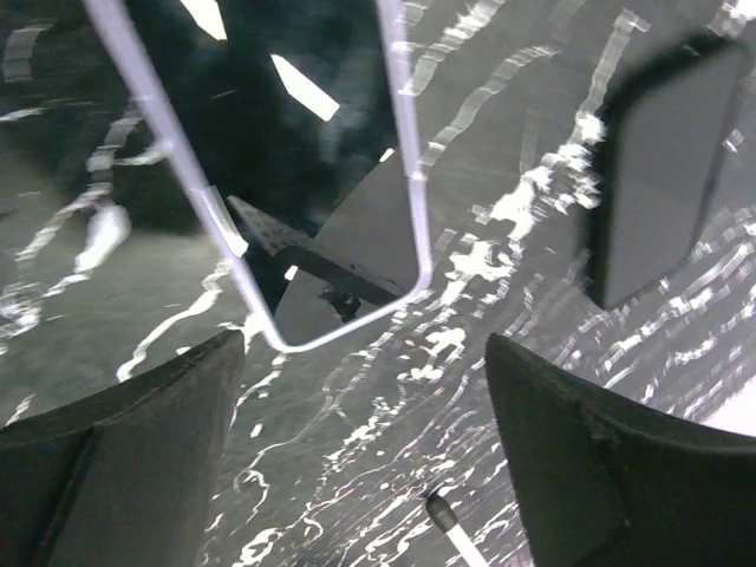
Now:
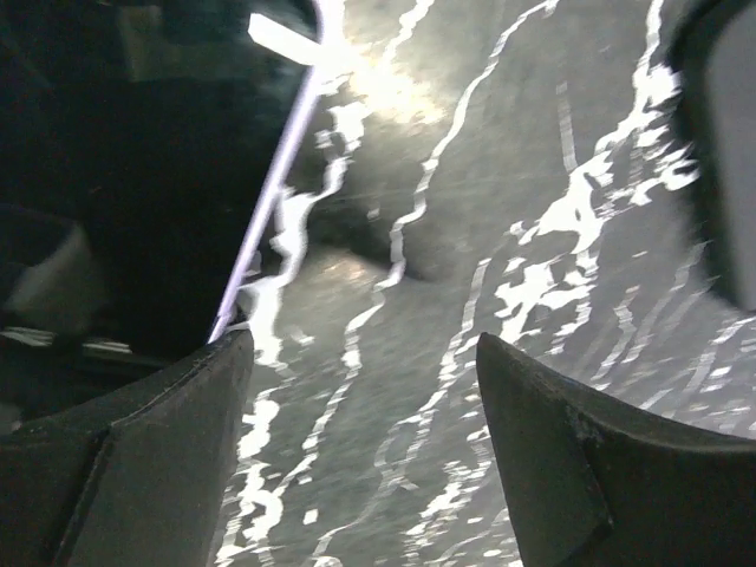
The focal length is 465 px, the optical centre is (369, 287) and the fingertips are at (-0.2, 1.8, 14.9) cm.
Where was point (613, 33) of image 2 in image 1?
[574, 82]
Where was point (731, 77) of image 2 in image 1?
[636, 144]
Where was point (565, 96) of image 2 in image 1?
[532, 117]
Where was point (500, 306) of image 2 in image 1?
[450, 269]
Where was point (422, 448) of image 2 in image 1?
[360, 380]
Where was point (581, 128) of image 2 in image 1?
[536, 143]
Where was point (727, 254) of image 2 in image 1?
[602, 266]
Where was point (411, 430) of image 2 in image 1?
[358, 363]
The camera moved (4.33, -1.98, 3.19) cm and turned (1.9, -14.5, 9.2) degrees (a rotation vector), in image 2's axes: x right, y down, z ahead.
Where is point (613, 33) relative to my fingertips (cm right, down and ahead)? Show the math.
Same point in image 1: (574, 82)
Lens distortion: small
With the camera's turn undone = (574, 82) rotated by (-1.9, 14.5, -9.2) degrees = (688, 27)
Disparity in x = 688 - 613 = 75 px
Pixels from centre = 688 - 369 = 319 px
Depth = (focal length * move right - pixels from centre * move ahead) / disparity = (465 * 4.33 - 319 * 3.19) / 75 = (2013.45 - 1017.61) / 75 = 995.84 / 75 = 13.3 cm
Right of the camera ~ 7.2 cm
Down from the camera ~ -7.4 cm
Offset = (right, down, depth) - fingertips = (7.2, -7.4, 13.3) - (-0.2, 1.8, 14.9) = (7.4, -9.2, -1.6) cm
Would the fingertips close on that exact spot? no
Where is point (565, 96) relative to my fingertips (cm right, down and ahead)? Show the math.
Same point in image 1: (532, 117)
Lens distortion: small
With the camera's turn undone = (532, 117) rotated by (-1.9, 14.5, -9.2) degrees = (643, 78)
Disparity in x = 643 - 565 = 78 px
Pixels from centre = 643 - 369 = 274 px
Depth = (focal length * move right - pixels from centre * move ahead) / disparity = (465 * 4.33 - 274 * 3.19) / 78 = (2013.45 - 874.06) / 78 = 1139.39 / 78 = 14.6 cm
Right of the camera = (x - centre x) * depth / focal length = (565 - 369) * 14.6 / 465 = 6.2 cm
Down from the camera = (y - centre y) * depth / focal length = (96 - 287) * 14.6 / 465 = -6.0 cm
Offset = (right, down, depth) - fingertips = (6.2, -6.0, 14.6) - (-0.2, 1.8, 14.9) = (6.4, -7.8, -0.3) cm
Would the fingertips close on that exact spot? no
